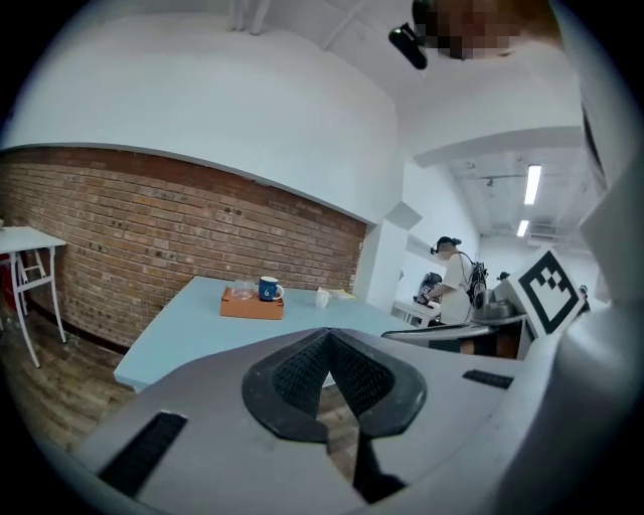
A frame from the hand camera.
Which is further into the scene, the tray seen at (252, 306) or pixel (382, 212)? Pixel (382, 212).
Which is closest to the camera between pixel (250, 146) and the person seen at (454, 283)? Pixel (250, 146).
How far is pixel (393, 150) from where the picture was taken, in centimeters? About 126.6 centimeters.
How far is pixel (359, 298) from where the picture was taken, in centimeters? About 128.9 centimeters.
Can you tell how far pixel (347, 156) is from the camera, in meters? About 1.024 meters.
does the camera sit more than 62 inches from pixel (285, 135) No.
